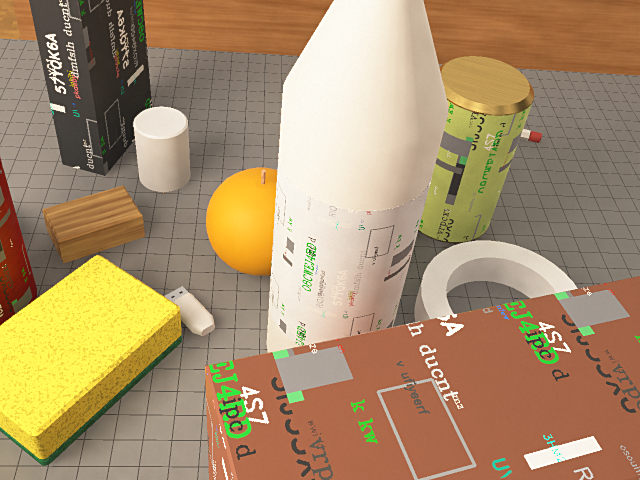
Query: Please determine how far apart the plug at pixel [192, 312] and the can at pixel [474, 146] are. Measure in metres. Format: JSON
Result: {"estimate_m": 0.210}
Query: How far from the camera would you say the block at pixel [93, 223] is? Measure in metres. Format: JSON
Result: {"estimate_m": 0.486}
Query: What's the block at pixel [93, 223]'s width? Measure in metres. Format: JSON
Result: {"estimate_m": 0.040}
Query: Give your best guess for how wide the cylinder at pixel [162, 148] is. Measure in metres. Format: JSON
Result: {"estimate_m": 0.037}
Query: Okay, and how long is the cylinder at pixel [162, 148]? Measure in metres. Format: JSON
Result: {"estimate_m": 0.062}
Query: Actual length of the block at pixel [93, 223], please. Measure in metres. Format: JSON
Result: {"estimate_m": 0.059}
